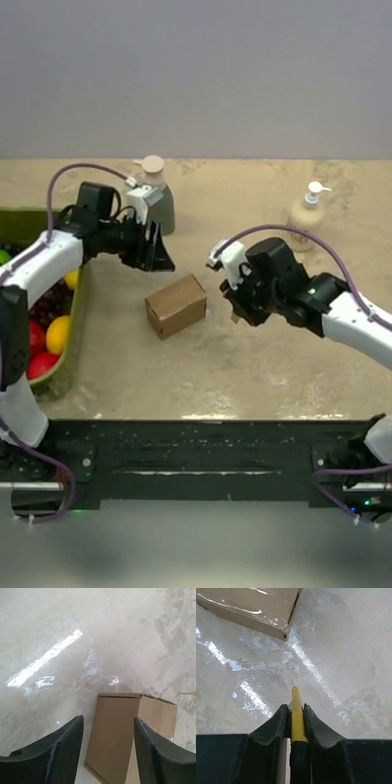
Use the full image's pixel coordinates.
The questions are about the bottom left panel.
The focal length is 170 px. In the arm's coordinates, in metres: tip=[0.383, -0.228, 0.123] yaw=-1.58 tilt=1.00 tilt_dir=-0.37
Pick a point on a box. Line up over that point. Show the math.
Box: pixel (115, 734)
Going straight down, the gripper lands at: (74, 713)
Offset right in the image: about 0.031 m
Offset up in the image: about -0.023 m
Image right, in the arm's axes = (cos(yaw), sin(yaw)) = (cos(-1.58), sin(-1.58)) = (-0.009, -1.000)
Image up, in the arm's axes = (-sin(yaw), cos(yaw)) = (1.000, -0.009)
Move = offset right * image right + offset up * image up = 0.031 * (-0.009, -1.000) + (-0.023) * (1.000, -0.009) = (-0.023, -0.031) m
Target = tip + move = (0.383, -0.228) + (-0.023, -0.031) = (0.360, -0.259) m
Length of the move = sqrt((-0.023)^2 + (-0.031)^2) = 0.039 m
Lined up before the move (within 0.02 m)? 0.039 >= 0.02, so no
